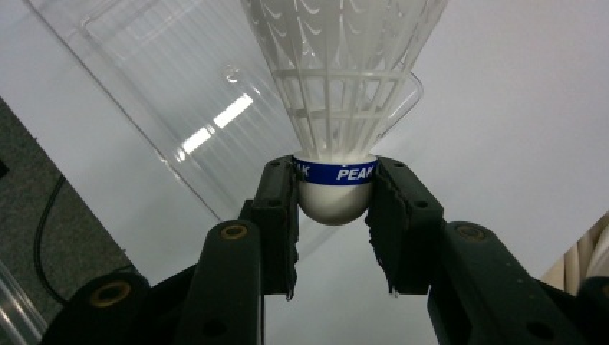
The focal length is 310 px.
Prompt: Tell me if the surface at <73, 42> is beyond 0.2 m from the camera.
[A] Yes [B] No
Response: A

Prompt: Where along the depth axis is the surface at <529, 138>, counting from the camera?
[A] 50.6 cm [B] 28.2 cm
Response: B

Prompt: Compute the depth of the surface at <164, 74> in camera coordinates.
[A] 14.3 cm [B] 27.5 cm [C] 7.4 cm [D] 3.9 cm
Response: B

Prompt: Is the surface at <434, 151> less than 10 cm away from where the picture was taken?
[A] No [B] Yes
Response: A

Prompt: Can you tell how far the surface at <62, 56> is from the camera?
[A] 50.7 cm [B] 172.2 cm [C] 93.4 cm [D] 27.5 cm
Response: D

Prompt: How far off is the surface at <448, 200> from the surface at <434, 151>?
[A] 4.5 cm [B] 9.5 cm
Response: A

